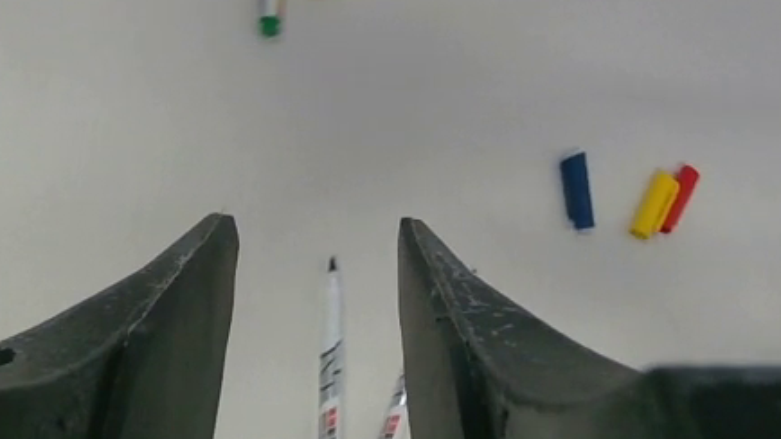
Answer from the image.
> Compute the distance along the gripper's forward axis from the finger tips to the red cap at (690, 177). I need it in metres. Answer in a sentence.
The red cap at (690, 177) lies ahead of the gripper tips, along the gripper axis, by 0.170 m.
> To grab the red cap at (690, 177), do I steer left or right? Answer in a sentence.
To reach the red cap at (690, 177), the hand has to go right.
